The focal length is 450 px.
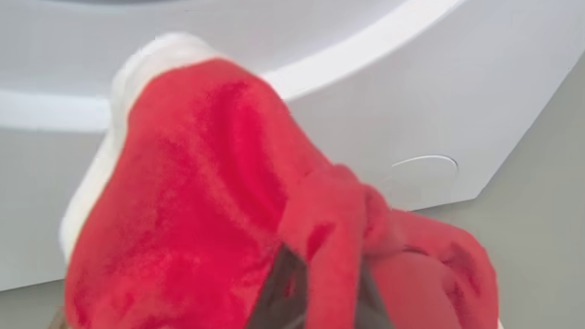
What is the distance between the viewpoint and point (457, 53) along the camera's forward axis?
0.312m

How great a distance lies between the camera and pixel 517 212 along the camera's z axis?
21.74 inches

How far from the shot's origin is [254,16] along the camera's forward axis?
285mm

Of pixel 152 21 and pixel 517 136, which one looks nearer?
pixel 152 21

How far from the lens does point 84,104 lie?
30.5 centimetres

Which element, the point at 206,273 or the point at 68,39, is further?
the point at 68,39

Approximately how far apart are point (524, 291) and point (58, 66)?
1.610ft

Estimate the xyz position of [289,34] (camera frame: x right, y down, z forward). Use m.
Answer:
(-0.001, -0.081, 0.300)

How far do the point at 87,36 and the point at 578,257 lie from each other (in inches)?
21.54

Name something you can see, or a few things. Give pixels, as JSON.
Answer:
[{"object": "red clothes", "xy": [185, 198]}]

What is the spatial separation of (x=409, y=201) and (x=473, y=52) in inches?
7.93

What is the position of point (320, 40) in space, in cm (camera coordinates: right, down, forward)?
(1.8, -8.0, 30.7)

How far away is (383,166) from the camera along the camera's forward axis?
0.408 m

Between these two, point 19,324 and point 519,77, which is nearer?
point 519,77

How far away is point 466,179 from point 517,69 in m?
0.159

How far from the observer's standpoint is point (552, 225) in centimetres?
54.2

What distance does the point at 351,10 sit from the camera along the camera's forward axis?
0.963ft

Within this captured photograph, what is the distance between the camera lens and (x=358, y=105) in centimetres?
33.5
